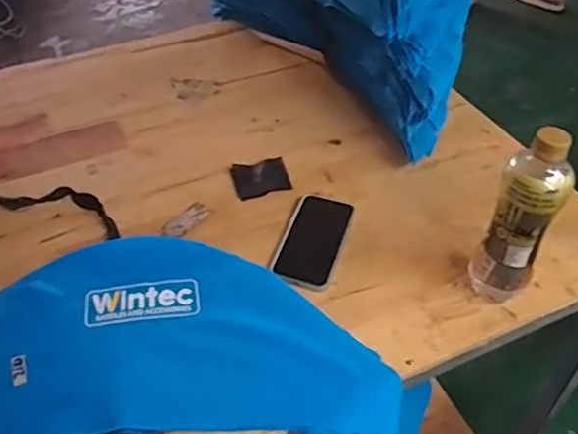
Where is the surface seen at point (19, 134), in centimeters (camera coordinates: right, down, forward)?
(-41.6, -12.6, 88.8)

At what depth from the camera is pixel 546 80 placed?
2.406 m

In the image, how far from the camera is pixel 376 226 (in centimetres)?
76.6

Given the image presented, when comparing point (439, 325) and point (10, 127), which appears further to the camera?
point (10, 127)

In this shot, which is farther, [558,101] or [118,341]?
[558,101]

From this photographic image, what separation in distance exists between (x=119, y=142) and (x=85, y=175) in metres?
0.083

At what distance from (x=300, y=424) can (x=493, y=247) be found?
27.3 cm

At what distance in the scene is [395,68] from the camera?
793 millimetres

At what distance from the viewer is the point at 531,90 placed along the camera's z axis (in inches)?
95.25

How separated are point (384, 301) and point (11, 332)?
0.413 metres

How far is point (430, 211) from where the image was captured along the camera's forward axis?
0.799 meters

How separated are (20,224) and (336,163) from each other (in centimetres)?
44.1

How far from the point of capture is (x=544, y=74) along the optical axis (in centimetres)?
241.7

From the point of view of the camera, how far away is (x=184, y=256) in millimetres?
714

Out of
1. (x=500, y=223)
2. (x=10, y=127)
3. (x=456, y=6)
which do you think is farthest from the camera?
(x=10, y=127)

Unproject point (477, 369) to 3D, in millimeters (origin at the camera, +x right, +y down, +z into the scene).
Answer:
(455, 366, 1483)

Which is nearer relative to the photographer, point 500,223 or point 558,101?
point 500,223

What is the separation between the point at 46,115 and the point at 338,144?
46.8cm

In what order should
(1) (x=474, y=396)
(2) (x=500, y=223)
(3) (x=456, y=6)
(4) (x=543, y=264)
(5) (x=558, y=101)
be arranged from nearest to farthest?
(2) (x=500, y=223), (4) (x=543, y=264), (3) (x=456, y=6), (1) (x=474, y=396), (5) (x=558, y=101)

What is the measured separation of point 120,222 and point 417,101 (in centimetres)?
41.7

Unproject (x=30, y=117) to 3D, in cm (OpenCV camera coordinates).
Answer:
(-41.4, -16.0, 92.1)

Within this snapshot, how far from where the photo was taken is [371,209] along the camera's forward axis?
0.788 metres

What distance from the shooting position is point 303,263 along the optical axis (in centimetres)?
72.0
